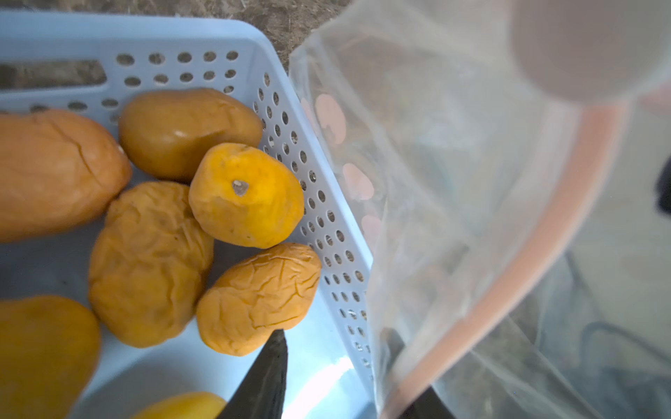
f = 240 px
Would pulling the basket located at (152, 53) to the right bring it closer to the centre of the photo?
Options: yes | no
yes
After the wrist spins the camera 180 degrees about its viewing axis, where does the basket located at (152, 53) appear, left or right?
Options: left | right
right
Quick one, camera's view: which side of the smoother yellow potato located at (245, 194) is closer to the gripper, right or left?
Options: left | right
right
